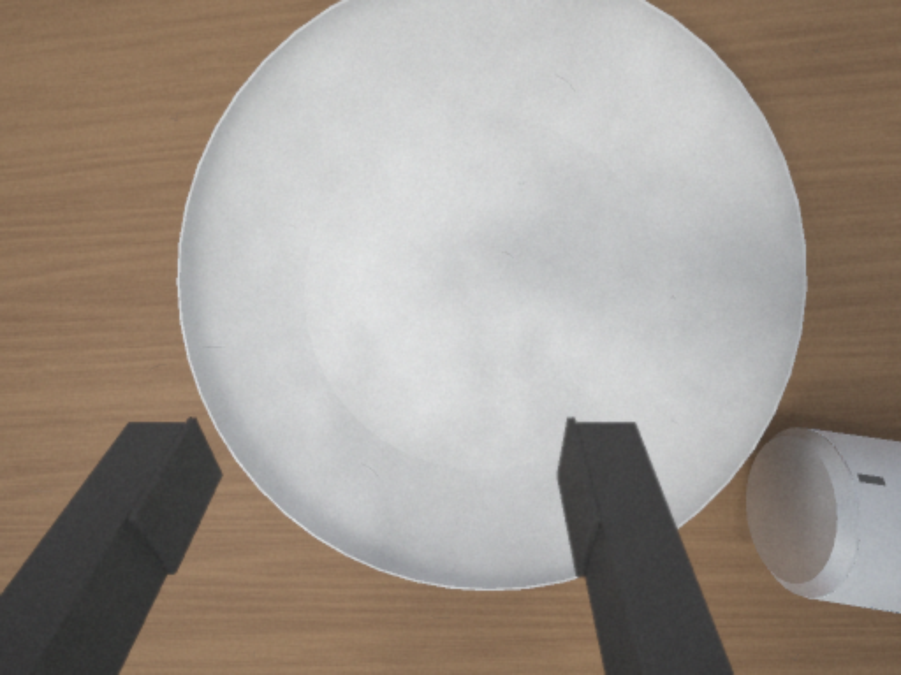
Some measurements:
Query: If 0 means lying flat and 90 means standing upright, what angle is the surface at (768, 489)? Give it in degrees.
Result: 90
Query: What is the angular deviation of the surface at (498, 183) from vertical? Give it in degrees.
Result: 90
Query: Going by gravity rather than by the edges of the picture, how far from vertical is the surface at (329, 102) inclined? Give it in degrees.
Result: 69
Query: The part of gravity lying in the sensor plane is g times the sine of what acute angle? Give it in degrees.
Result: 10
